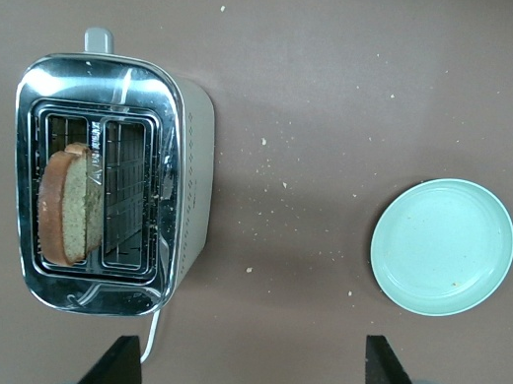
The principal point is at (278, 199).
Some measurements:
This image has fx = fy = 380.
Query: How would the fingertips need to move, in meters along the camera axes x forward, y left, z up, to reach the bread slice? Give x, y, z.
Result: (0.151, 0.162, 0.065)
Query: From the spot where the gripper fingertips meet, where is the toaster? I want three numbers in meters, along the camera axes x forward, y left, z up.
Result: (0.171, 0.109, 0.133)
